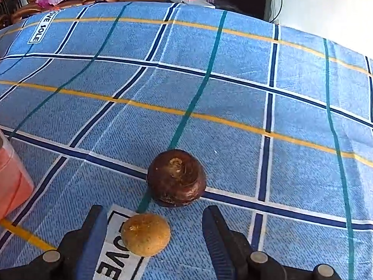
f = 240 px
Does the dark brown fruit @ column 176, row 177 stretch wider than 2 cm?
Yes
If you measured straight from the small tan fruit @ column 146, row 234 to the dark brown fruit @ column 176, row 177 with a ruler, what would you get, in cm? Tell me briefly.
Best guess: 4.2 cm.
